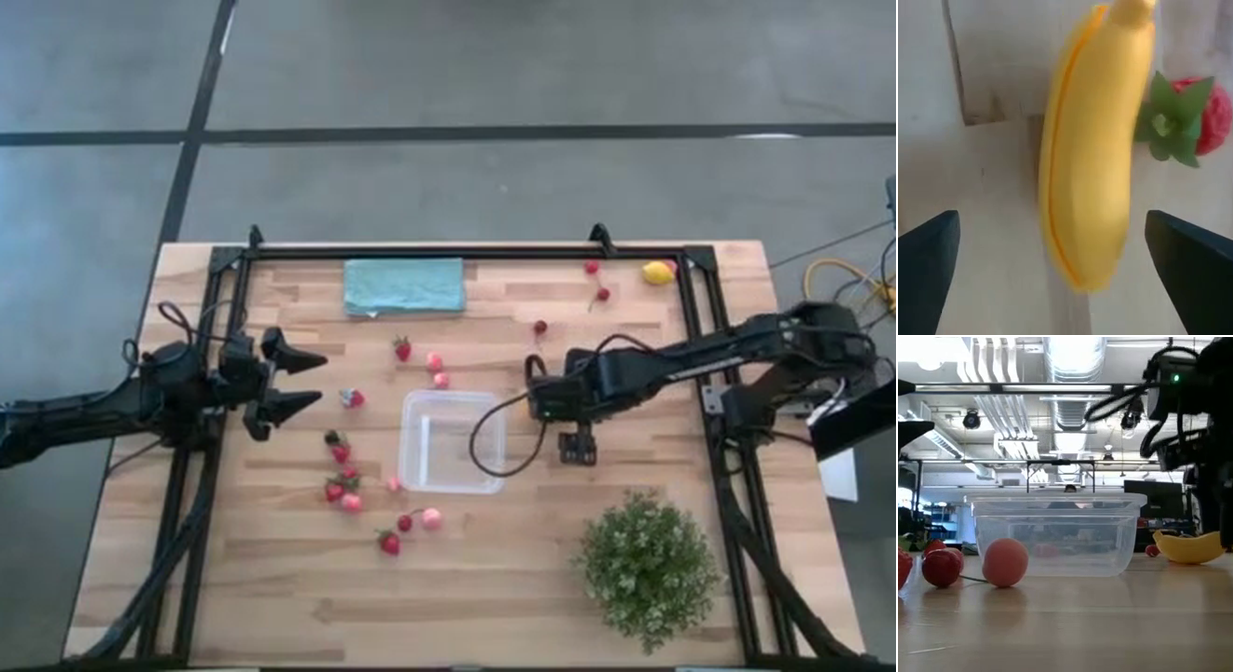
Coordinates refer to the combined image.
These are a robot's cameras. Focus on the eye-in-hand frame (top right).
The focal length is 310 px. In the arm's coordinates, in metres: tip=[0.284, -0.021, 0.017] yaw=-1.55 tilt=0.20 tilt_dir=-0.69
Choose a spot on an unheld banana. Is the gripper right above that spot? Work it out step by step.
Unheld banana: at (1096, 152)
Spot straight below the gripper: (1062, 225)
Offset right in the image ≈ 0.008 m
Offset up in the image ≈ 0.027 m
Image right, in the arm's axes = (cos(yaw), sin(yaw)) = (cos(-1.55), sin(-1.55)) = (0.021, -1.000)
Image up, in the arm's axes = (-sin(yaw), cos(yaw)) = (1.000, 0.021)
Move = offset right × image right + offset up × image up = 0.008 × (0.021, -1.000) + 0.027 × (1.000, 0.021) = (0.027, -0.007) m
New position = tip + move = (0.284, -0.021) + (0.027, -0.007) = (0.311, -0.028) m
Distance to move = √(0.027² + (-0.007)²) = 0.028 m
Lined up (within 0.02 m)? 0.028 ≥ 0.02, so no
